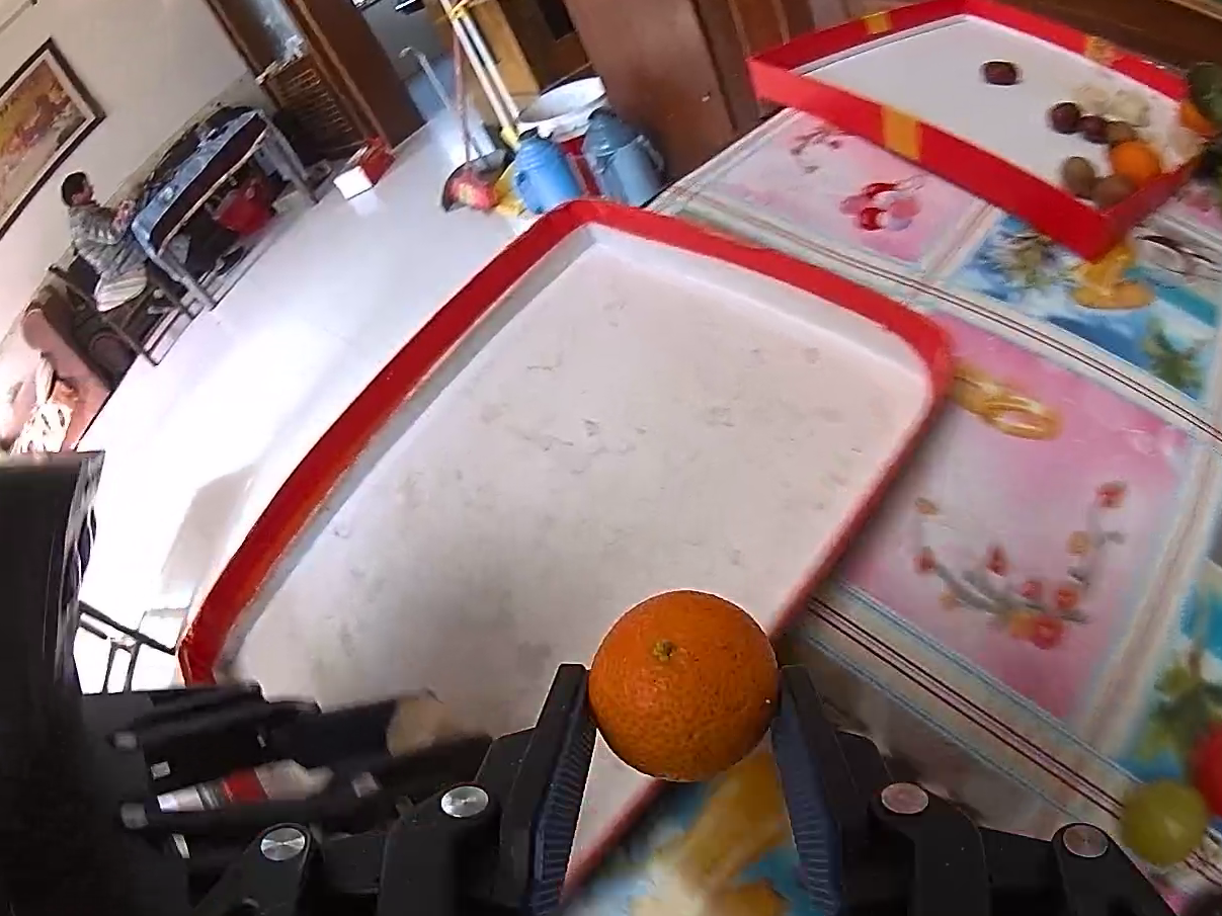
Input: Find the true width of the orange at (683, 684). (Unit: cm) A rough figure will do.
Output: About 3 cm, judging by the image.
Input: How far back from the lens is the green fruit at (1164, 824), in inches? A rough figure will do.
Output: 5 in, roughly.
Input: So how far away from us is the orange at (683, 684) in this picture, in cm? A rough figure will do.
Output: About 10 cm from the camera.
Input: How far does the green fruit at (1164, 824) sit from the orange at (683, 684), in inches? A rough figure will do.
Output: My estimate is 6 in.
